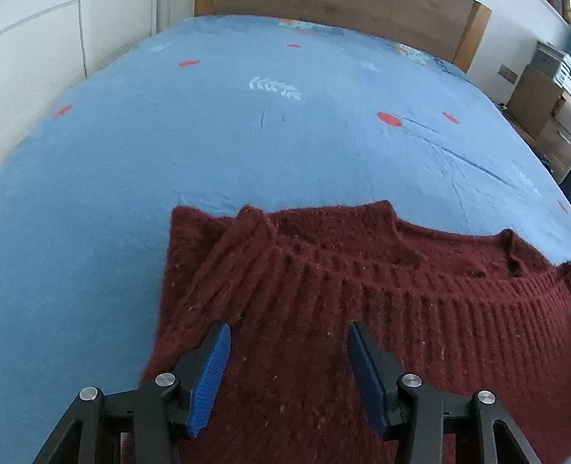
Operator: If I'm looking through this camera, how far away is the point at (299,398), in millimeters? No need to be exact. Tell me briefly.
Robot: Depth: 103 mm.
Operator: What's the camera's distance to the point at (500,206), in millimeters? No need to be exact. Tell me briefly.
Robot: Somewhere near 332 mm.
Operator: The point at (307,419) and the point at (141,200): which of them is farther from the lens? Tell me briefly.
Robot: The point at (141,200) is farther.
